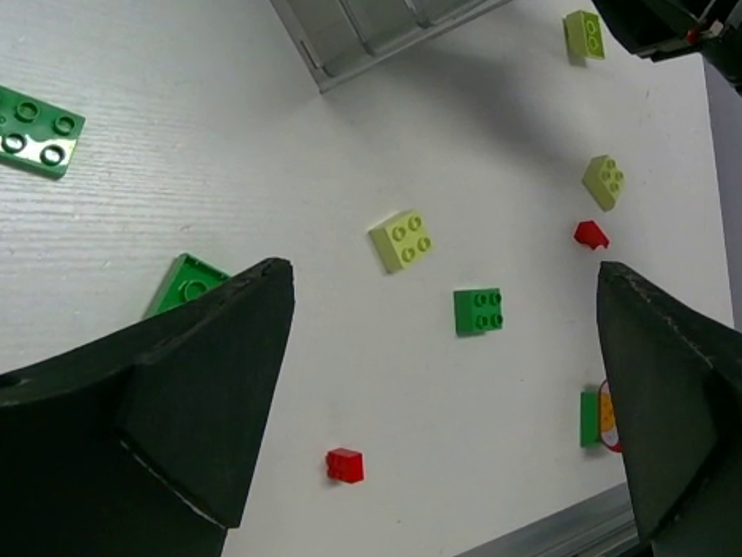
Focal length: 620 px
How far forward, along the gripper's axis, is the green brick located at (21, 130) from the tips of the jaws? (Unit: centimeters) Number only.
12.7
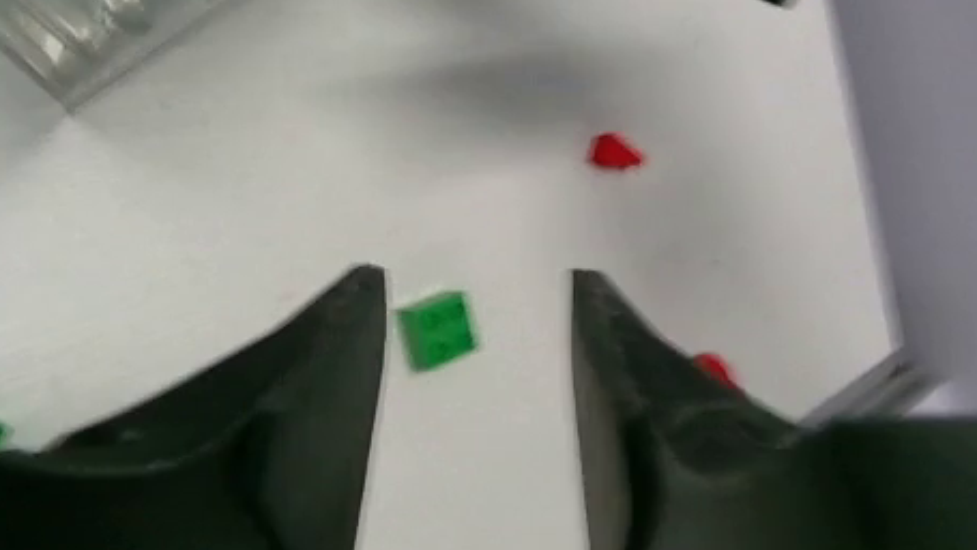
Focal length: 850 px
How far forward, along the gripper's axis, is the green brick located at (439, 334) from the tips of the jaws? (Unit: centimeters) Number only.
13.1
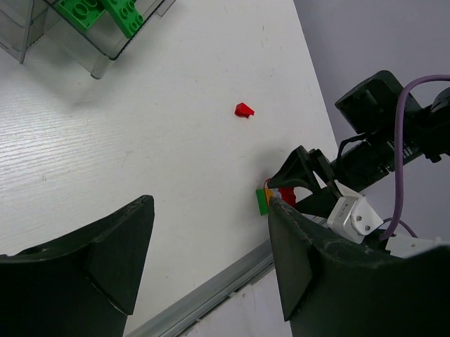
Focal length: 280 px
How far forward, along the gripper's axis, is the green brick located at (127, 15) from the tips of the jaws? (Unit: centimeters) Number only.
24.0
